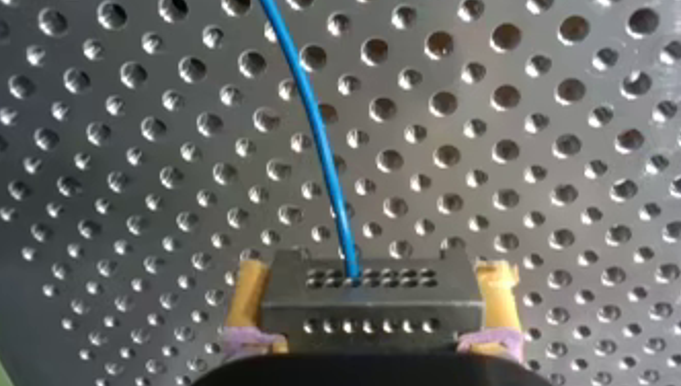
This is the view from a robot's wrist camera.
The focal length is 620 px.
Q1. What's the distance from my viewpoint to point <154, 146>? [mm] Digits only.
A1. 222

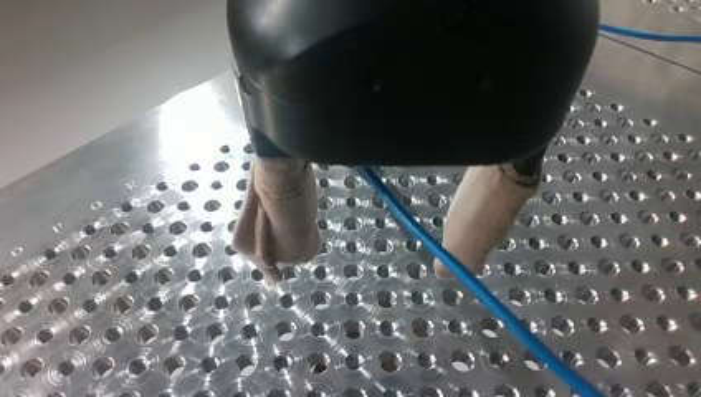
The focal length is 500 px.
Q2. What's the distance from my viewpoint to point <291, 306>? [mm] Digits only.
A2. 213

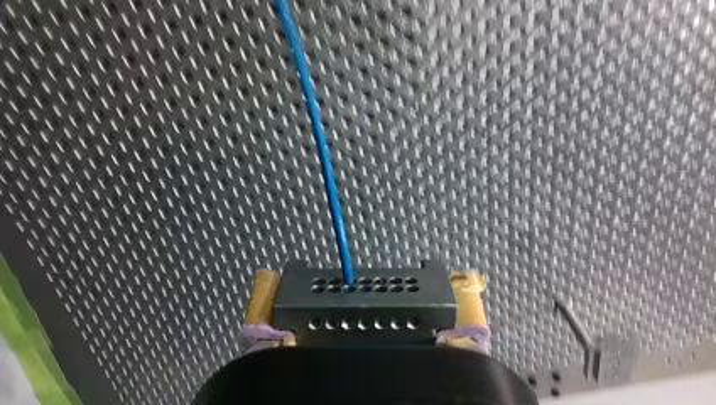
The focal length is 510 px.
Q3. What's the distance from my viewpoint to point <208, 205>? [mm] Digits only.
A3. 474

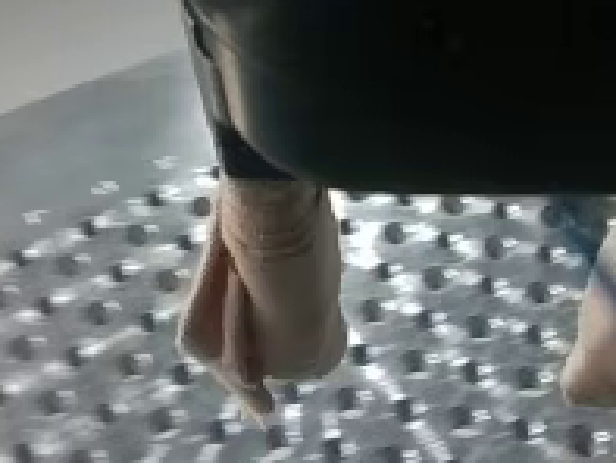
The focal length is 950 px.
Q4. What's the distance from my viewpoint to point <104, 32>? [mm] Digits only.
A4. 341

